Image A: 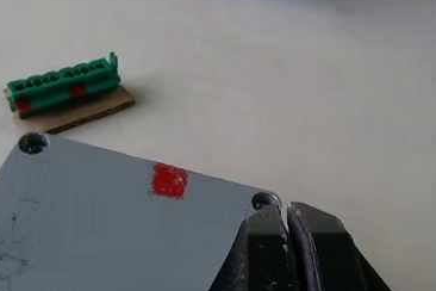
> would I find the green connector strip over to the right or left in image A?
Left
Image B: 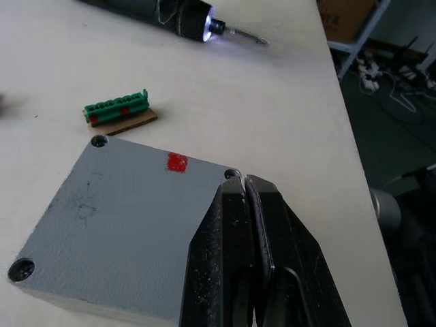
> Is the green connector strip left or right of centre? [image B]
Left
